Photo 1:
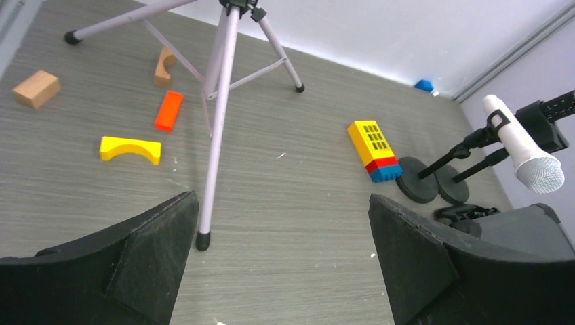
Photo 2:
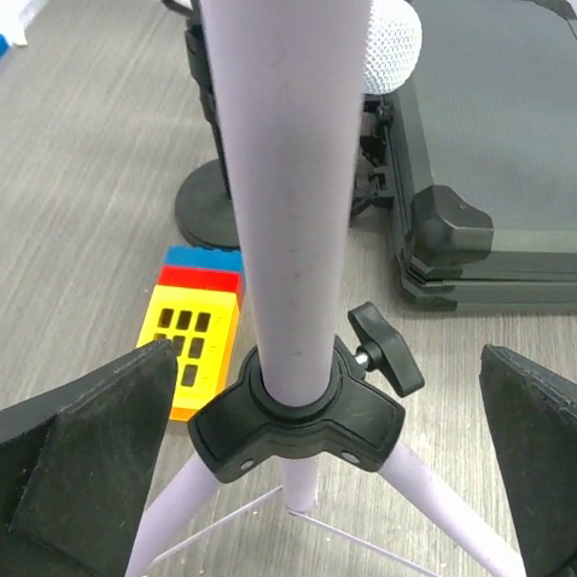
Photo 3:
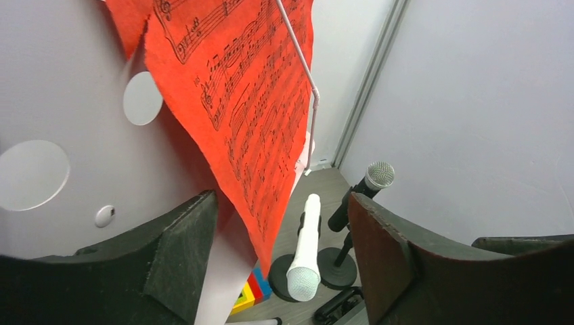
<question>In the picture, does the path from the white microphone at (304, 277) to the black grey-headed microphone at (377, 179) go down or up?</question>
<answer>up</answer>
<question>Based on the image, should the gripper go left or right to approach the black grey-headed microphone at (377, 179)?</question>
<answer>right</answer>
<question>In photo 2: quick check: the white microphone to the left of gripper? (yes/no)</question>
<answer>no</answer>
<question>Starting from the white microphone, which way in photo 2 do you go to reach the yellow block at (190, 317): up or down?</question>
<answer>down</answer>
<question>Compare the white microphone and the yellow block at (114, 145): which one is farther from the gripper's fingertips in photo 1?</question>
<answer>the white microphone</answer>
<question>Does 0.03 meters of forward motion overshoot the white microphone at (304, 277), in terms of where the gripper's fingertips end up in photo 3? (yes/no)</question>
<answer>no</answer>
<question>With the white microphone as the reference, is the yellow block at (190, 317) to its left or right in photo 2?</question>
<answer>left</answer>
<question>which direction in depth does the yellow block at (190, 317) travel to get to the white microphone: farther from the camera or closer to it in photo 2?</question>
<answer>closer</answer>
